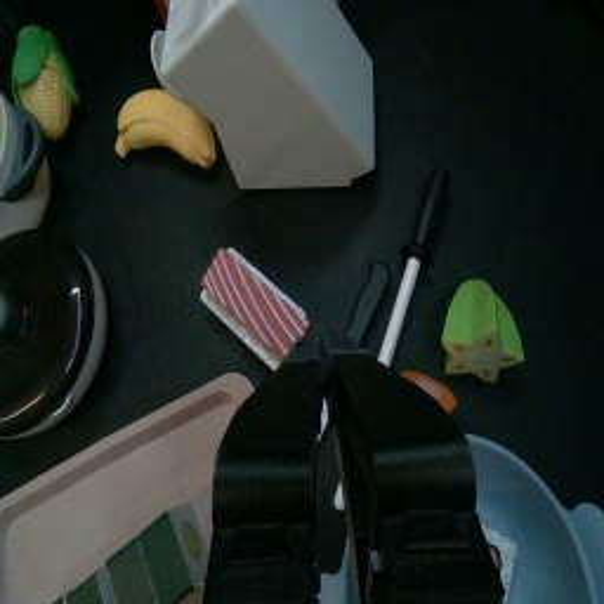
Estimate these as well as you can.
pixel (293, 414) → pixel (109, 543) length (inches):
9
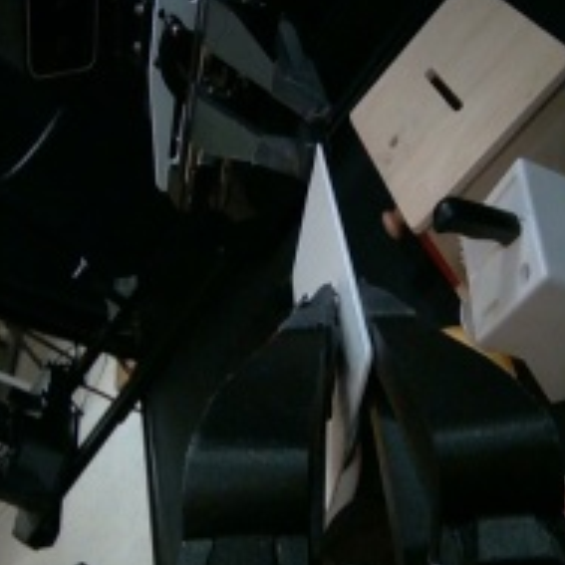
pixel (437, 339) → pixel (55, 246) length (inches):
33
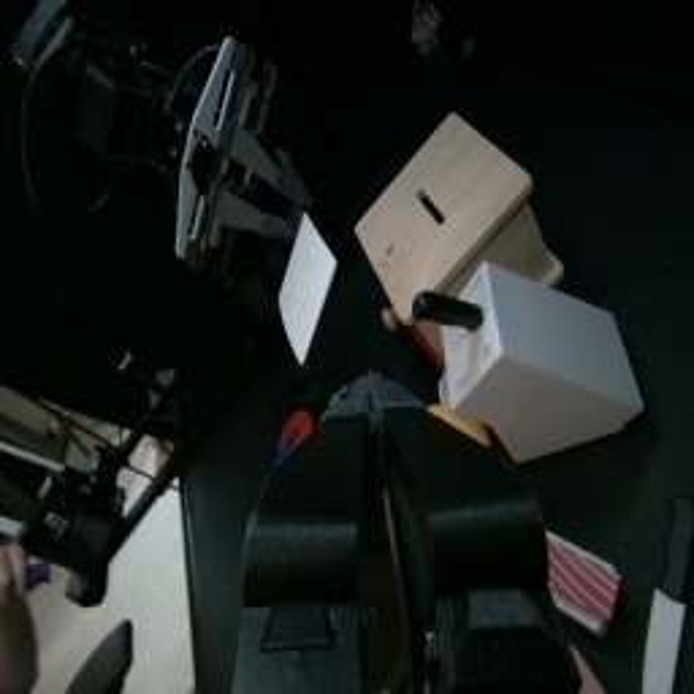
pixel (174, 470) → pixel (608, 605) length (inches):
31
